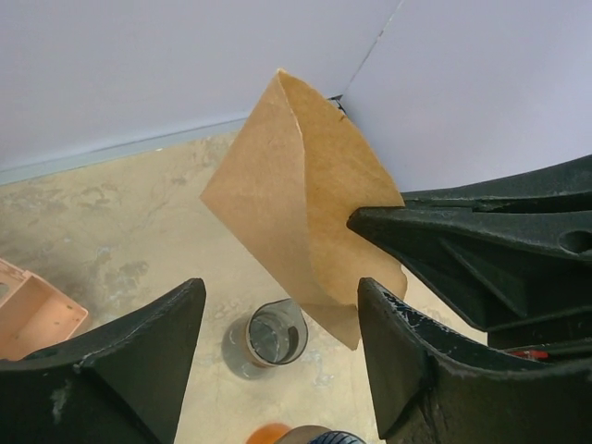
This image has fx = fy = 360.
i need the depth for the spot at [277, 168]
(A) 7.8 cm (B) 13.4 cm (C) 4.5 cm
(B)
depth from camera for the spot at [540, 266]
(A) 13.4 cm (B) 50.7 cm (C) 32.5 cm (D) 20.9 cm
(A)
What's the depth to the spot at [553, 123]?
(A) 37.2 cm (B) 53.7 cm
(B)
